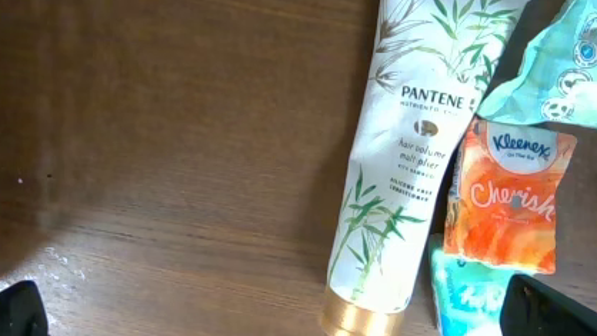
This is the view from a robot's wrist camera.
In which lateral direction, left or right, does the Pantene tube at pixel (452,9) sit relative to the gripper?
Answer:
Right, as far as I can tell.
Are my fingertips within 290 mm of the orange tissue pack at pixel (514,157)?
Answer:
Yes
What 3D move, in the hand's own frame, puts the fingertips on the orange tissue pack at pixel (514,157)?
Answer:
In the gripper's own frame, the offset from the fingertips to the orange tissue pack at pixel (514,157) is 12.3 cm to the right, 4.1 cm down and 14.0 cm forward.
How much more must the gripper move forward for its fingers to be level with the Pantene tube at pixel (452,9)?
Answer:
The Pantene tube at pixel (452,9) is 16.9 cm ahead.
